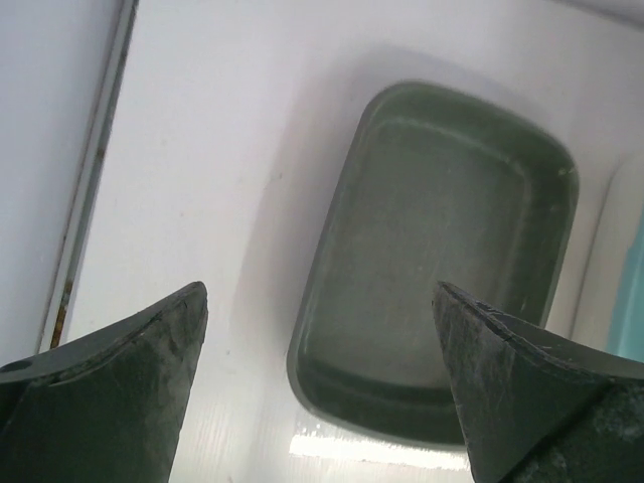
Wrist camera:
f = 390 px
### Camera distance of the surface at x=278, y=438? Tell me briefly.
The surface at x=278, y=438 sits about 16.9 inches away.

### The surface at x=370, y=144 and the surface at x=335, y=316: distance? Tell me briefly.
Somewhere around 7.8 inches.

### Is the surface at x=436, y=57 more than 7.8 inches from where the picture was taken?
yes

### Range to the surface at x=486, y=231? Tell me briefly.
The camera is 18.4 inches from the surface at x=486, y=231.

